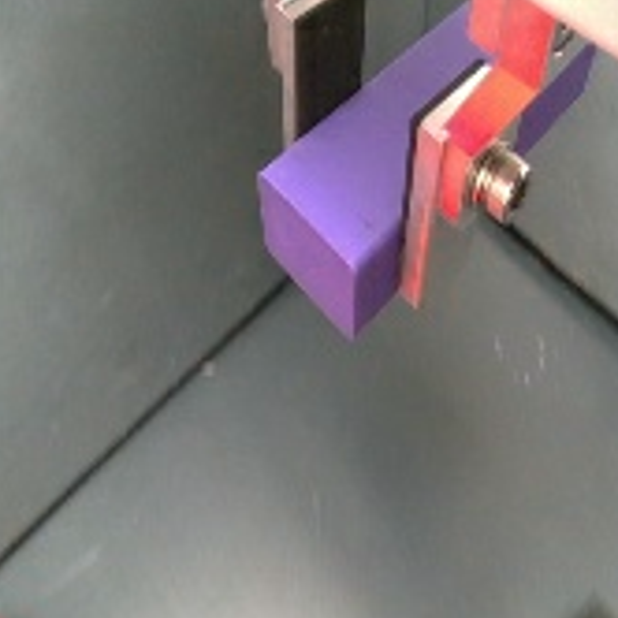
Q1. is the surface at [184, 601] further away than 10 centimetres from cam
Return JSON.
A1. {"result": true}

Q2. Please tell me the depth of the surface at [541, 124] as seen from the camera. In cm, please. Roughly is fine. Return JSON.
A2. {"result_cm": 17}

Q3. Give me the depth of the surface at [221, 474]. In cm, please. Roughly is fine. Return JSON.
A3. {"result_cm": 31}

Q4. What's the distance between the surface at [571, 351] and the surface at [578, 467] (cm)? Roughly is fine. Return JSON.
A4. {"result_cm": 5}

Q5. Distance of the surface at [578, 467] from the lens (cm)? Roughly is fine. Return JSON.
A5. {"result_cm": 29}

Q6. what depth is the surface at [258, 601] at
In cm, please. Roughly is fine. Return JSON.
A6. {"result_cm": 28}

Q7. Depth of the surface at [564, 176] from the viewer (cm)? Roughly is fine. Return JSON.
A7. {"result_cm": 33}

